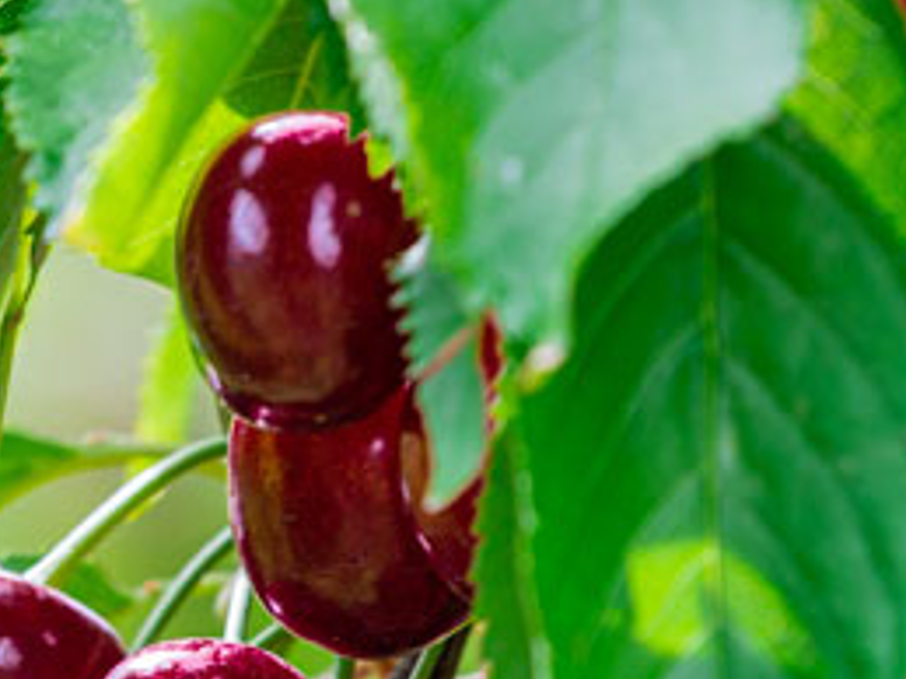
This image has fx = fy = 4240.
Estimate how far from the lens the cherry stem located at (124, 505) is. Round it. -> 14 in, roughly.
